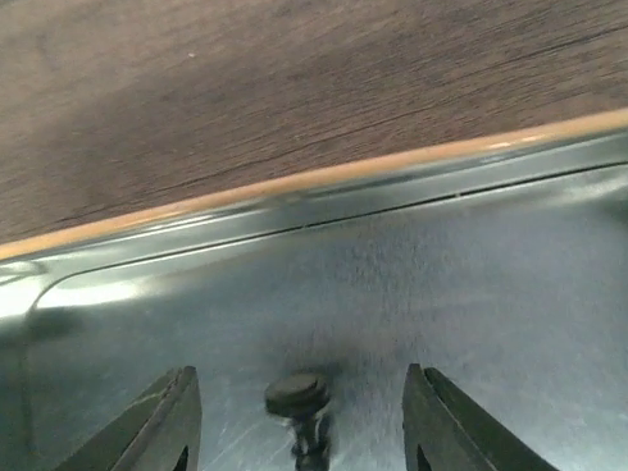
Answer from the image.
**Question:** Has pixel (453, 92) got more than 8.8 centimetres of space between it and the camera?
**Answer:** yes

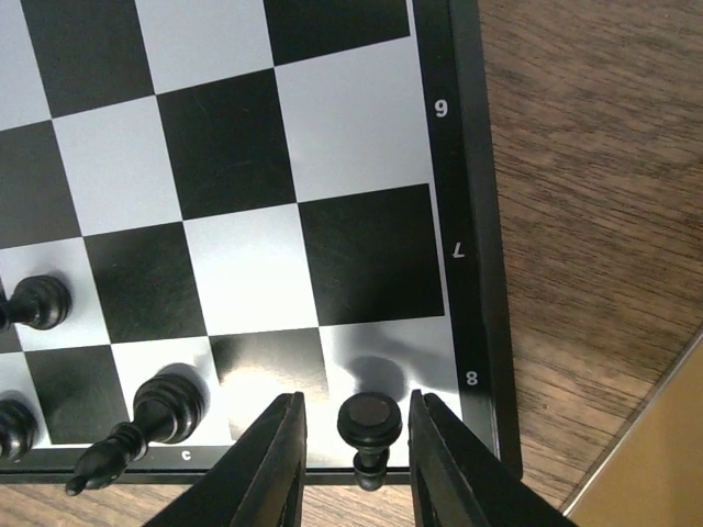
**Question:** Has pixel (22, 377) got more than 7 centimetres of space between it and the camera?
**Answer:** yes

